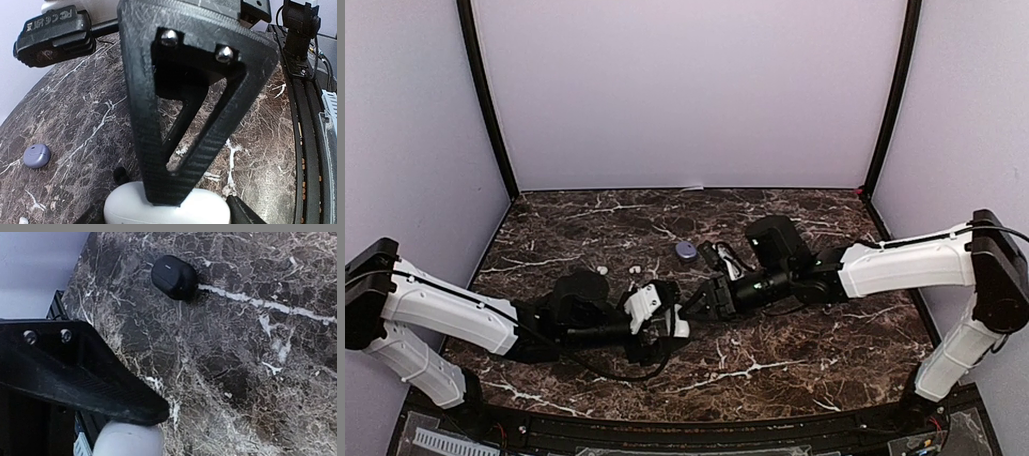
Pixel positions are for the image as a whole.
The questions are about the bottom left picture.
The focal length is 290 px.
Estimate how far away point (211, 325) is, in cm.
26.1
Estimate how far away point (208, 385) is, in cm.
25.5
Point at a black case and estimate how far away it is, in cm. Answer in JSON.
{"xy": [174, 275], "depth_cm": 27.8}
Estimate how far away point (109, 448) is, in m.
0.093
